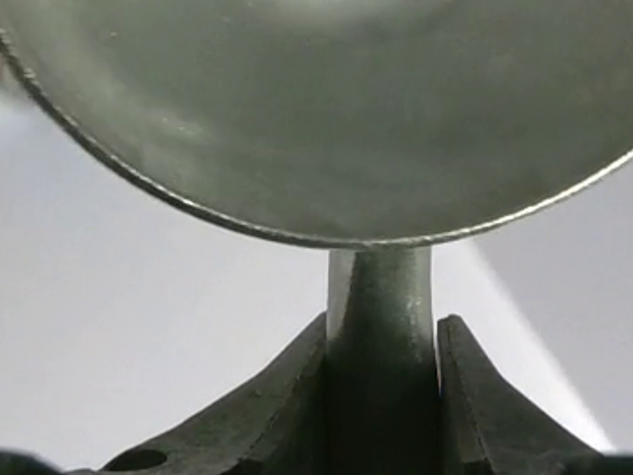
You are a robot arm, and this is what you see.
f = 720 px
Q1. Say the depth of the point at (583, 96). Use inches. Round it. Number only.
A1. 4

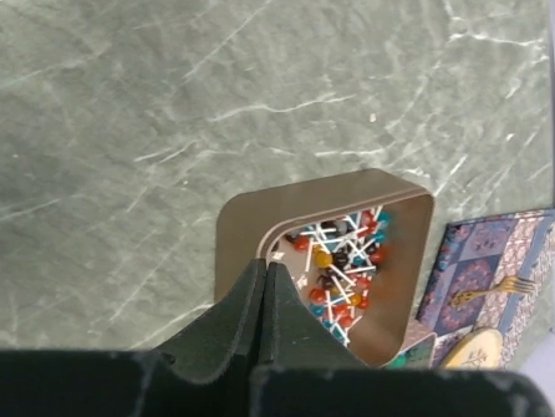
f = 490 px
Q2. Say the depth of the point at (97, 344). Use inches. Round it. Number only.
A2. 13

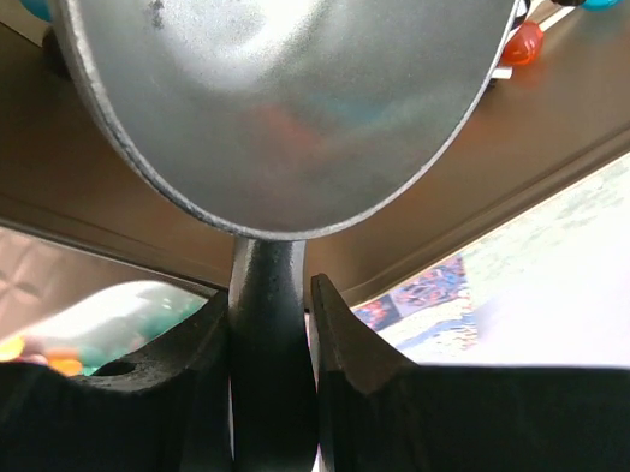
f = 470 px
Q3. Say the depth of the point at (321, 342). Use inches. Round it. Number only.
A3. 4

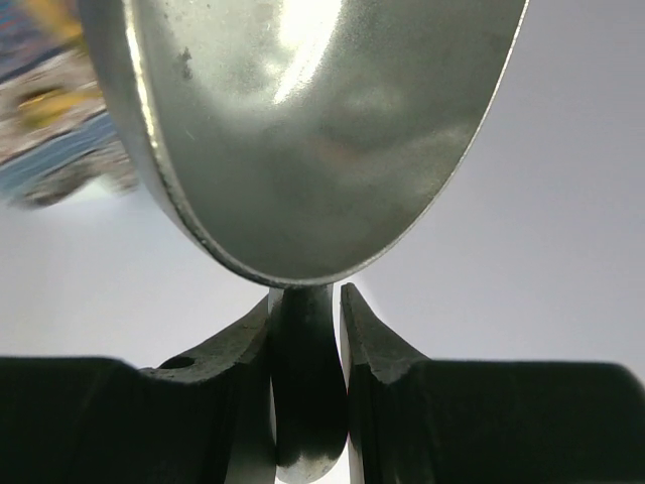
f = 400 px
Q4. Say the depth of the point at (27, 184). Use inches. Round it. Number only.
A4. 15

